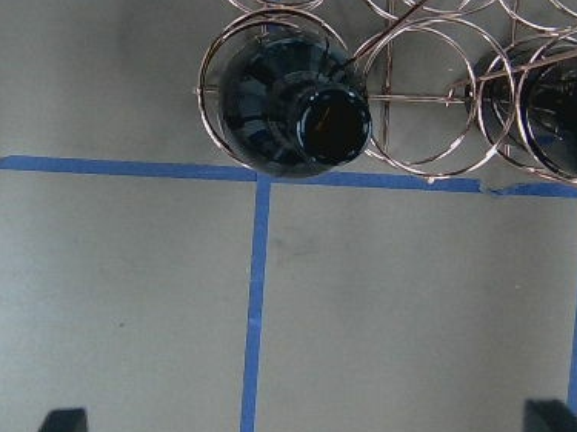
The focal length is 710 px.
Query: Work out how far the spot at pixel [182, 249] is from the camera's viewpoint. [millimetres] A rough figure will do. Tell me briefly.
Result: Depth: 493 millimeters.
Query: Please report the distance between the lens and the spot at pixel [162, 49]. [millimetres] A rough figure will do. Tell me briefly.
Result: 470 millimeters, roughly.
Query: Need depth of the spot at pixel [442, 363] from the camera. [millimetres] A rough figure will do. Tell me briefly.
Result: Looks like 527 millimeters.
